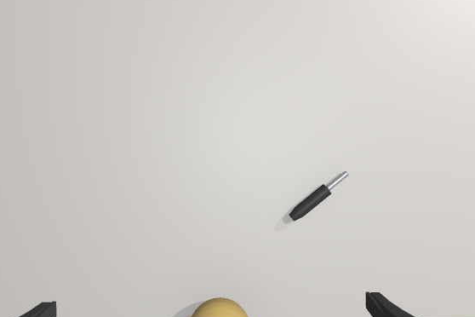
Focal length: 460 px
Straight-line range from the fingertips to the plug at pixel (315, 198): one hundred eighty-eight millimetres.
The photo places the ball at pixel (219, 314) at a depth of two hundred ninety-seven millimetres.
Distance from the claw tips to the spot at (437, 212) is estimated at two hundred forty-three millimetres.
